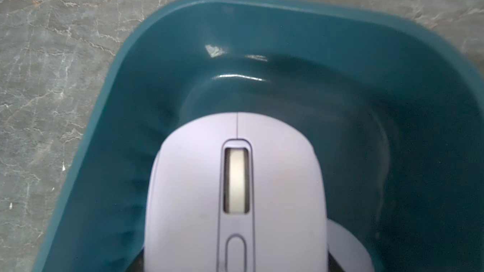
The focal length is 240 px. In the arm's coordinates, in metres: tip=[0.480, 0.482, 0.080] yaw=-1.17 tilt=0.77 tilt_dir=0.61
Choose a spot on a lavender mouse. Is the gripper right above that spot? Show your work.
Lavender mouse: at (235, 215)
Going straight down, the gripper lands at: (238, 251)
Offset right in the image ≈ 0.005 m
Offset up in the image ≈ 0.015 m
Image right, in the arm's axes = (cos(yaw), sin(yaw)) = (cos(-1.17), sin(-1.17)) = (0.390, -0.921)
Image up, in the arm's axes = (-sin(yaw), cos(yaw)) = (0.921, 0.390)
Move = offset right · image right + offset up · image up = 0.005 · (0.390, -0.921) + 0.015 · (0.921, 0.390) = (0.016, 0.001) m
New position = tip + move = (0.480, 0.482) + (0.016, 0.001) = (0.496, 0.483) m
Length of the move = √(0.016² + 0.001²) = 0.016 m
Lined up (within 0.02 m)? 0.016 < 0.02, so yes
